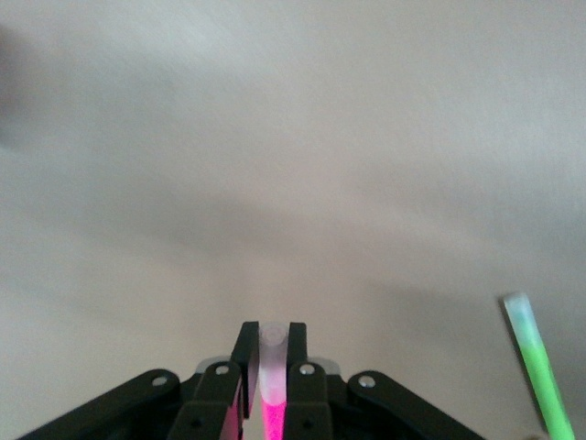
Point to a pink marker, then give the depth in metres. (271, 384), 0.160 metres
